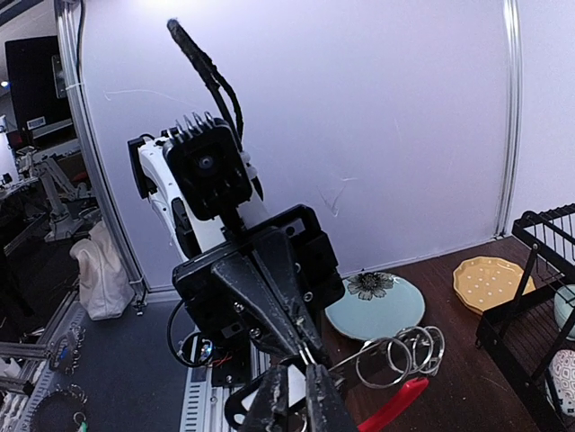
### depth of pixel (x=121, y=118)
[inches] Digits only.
21

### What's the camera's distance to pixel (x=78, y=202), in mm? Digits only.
1039

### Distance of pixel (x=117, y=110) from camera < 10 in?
no

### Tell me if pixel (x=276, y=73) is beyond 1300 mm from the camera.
no

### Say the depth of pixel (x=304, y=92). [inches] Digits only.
23

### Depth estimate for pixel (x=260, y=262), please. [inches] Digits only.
6

